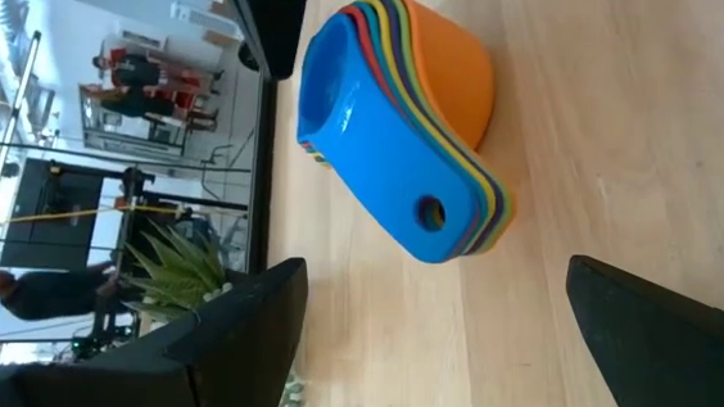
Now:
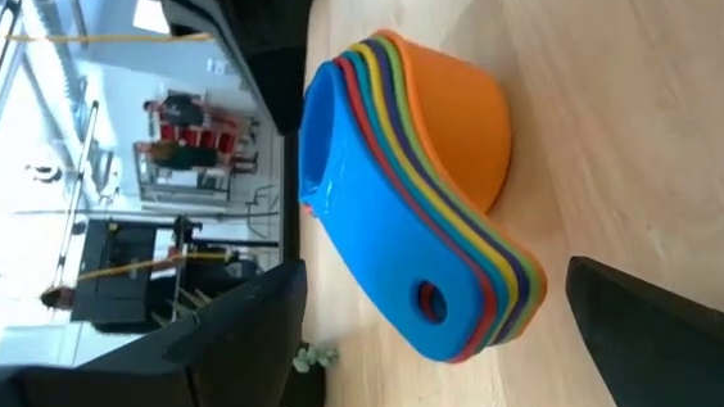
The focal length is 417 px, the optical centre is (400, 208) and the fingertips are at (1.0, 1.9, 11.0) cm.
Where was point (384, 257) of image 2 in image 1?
[391, 180]
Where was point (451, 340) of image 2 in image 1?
[445, 246]
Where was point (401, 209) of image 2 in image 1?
[410, 138]
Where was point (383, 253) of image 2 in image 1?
[390, 177]
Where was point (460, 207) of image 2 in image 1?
[454, 142]
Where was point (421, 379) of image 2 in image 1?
[388, 312]
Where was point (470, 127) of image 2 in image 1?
[462, 85]
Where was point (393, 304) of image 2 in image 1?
[396, 219]
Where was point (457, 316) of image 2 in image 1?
[453, 224]
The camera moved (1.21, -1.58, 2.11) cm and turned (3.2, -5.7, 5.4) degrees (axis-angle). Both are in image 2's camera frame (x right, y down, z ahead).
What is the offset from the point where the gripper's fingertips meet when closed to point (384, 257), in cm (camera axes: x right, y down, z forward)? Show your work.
Match in image 1: (391, 180)
Lens distortion: small
Corrected for the turn = (391, 180) rotated by (-3.2, 5.7, -5.4) degrees = (431, 202)
Parallax in y = 202 - 257 = -55 px
Pixels from centre = 202 - 208 = -6 px
Depth = (focal length * move down - pixels from centre * move ahead) / parallax = (417 * (-1.58) - (-6) * 2.11) / (-55) = (-658.86 - (-12.66)) / (-55) = -646.2 / (-55) = 11.7 cm
Right of the camera = (x - centre x) * depth / focal length = (384 - 400) * 11.7 / 417 = -0.4 cm
Down from the camera = (y - centre y) * depth / focal length = (257 - 208) * 11.7 / 417 = 1.4 cm
Offset = (right, down, depth) - fingertips = (-0.4, 1.4, 11.7) - (1.0, 1.9, 11.0) = (-1.4, -0.5, 0.7) cm
Would closing now pinch that exact spot? maybe
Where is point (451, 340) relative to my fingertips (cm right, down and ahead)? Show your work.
Match in image 1: (445, 246)
Lens distortion: small
Corrected for the turn = (445, 246) rotated by (-3.2, 5.7, -5.4) degrees = (493, 264)
Parallax in y = 264 - 340 = -76 px
Pixels from centre = 264 - 208 = 56 px
Depth = (focal length * move down - pixels from centre * move ahead) / parallax = (417 * (-1.58) - 56 * 2.11) / (-76) = (-658.86 - 118.16) / (-76) = -777.02 / (-76) = 10.2 cm
Right of the camera = (x - centre x) * depth / focal length = (451 - 400) * 10.2 / 417 = 1.2 cm
Down from the camera = (y - centre y) * depth / focal length = (340 - 208) * 10.2 / 417 = 3.2 cm
Offset = (right, down, depth) - fingertips = (1.2, 3.2, 10.2) - (1.0, 1.9, 11.0) = (0.2, 1.3, -0.8) cm
Would closing now pinch that exact spot? maybe
